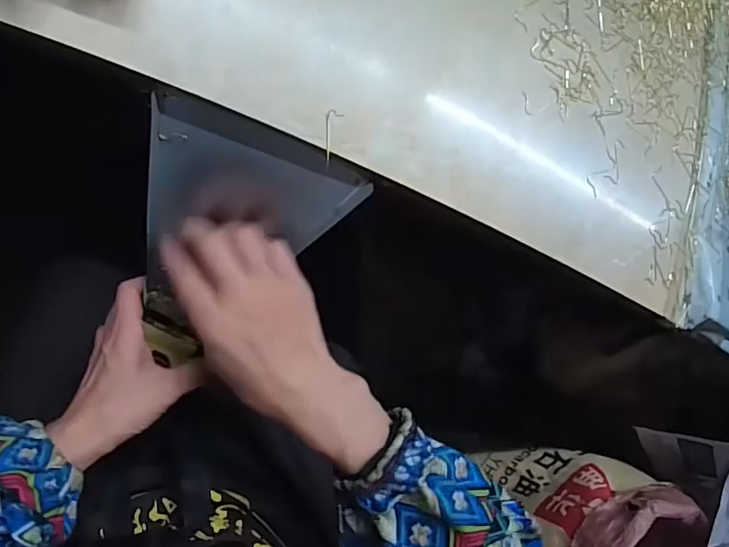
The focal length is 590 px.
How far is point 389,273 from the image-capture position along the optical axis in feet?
3.781

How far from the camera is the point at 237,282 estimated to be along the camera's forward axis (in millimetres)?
353

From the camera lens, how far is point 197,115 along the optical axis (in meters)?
0.335

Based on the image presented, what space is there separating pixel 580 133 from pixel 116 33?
1.107 ft

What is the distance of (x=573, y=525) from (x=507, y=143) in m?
0.512

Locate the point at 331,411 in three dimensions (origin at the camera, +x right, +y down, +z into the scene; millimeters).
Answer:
(-19, 84, 353)

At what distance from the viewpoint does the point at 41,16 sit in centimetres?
27.8

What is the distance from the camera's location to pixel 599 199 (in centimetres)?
43.7

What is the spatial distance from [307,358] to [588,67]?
31.3 centimetres

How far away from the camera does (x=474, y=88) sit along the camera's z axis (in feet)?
1.278

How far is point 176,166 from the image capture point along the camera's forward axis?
1.170 ft

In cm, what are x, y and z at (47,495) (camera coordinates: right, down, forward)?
(-19.3, 14.0, 30.9)

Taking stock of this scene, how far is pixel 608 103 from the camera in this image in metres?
0.440

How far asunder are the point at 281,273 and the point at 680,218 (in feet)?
1.174

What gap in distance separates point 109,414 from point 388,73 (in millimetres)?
289

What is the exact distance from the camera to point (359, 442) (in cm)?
35.5

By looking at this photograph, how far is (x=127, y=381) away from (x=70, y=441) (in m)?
0.057

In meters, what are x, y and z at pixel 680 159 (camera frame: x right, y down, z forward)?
(0.292, -0.101, 0.478)
